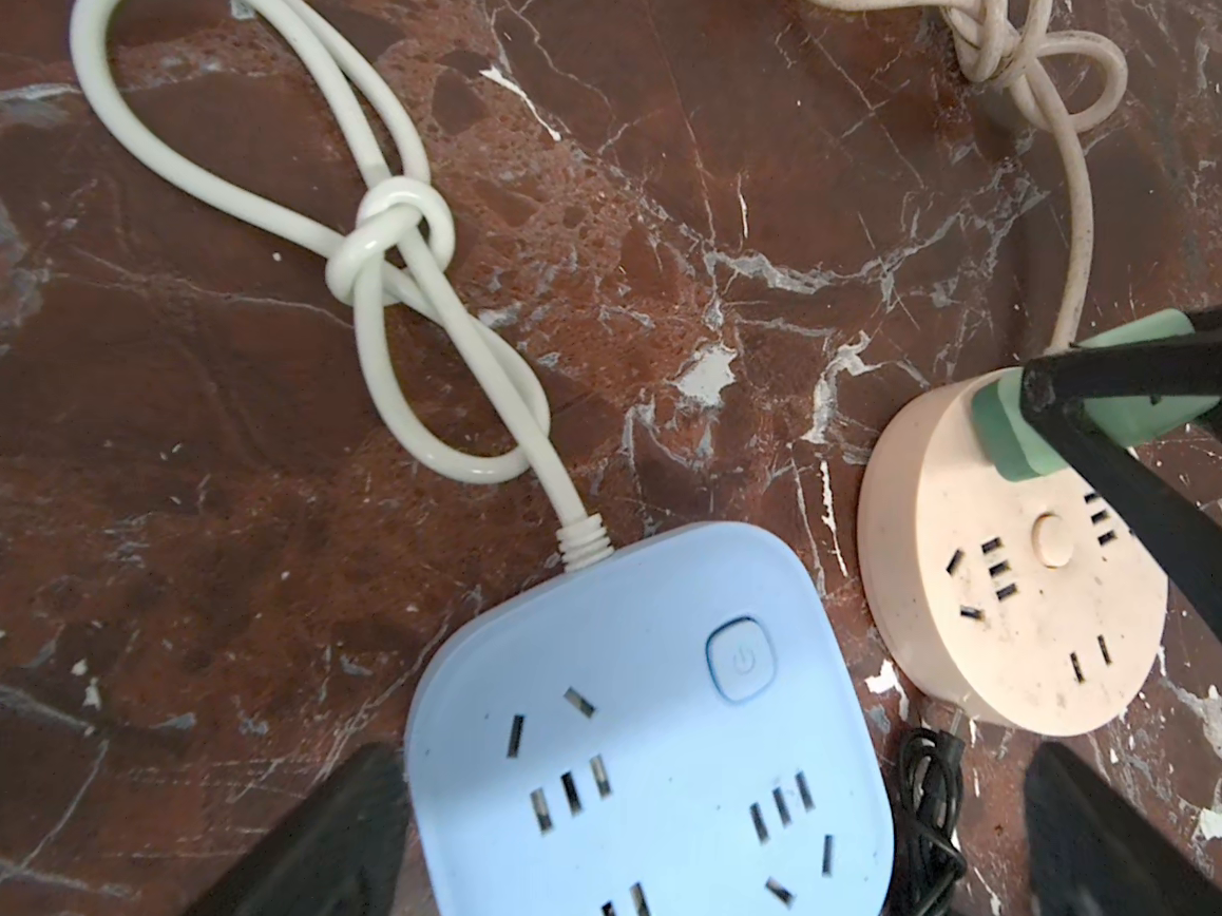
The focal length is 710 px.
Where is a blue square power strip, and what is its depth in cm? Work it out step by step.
Location: (641, 760)
Edges: (429, 867), (866, 729)
Apparent span = sqrt((866 - 429)^2 + (867 - 729)^2) = 458 px
Real span: about 9.9 cm
Depth = focal length * real span / apparent span = 710 * 9.9 / 458 = 15.3 cm
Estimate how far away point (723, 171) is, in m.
0.228
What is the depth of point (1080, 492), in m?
0.223
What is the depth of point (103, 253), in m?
0.157
